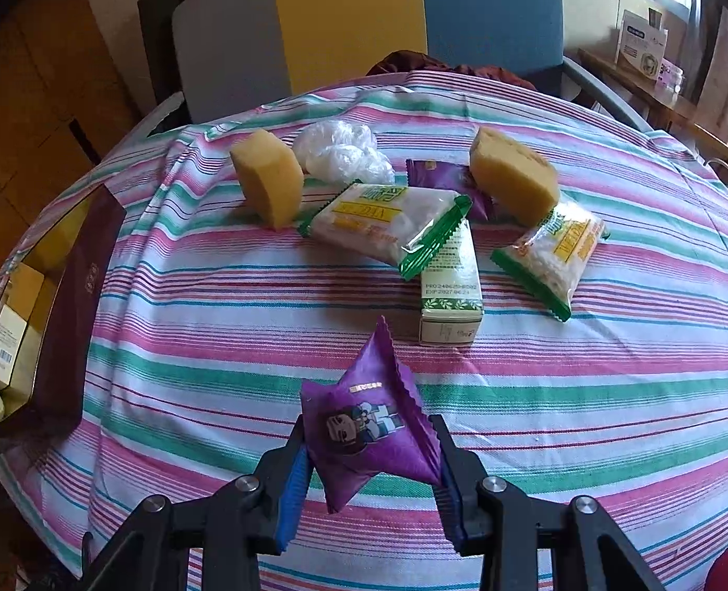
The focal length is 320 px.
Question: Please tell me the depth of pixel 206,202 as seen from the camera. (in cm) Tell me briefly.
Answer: Pixel 206,202 sits 27.4cm from the camera.

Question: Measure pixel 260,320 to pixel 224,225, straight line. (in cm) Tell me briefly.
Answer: The real-world distance between pixel 260,320 and pixel 224,225 is approximately 10.9cm.

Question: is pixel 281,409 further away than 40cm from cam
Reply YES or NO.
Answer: NO.

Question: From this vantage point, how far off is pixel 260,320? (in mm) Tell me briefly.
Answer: The z-distance from the camera to pixel 260,320 is 191mm.

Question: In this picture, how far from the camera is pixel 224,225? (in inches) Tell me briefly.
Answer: The camera sees pixel 224,225 at a depth of 9.8in.

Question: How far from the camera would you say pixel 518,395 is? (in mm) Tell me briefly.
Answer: The z-distance from the camera to pixel 518,395 is 148mm.

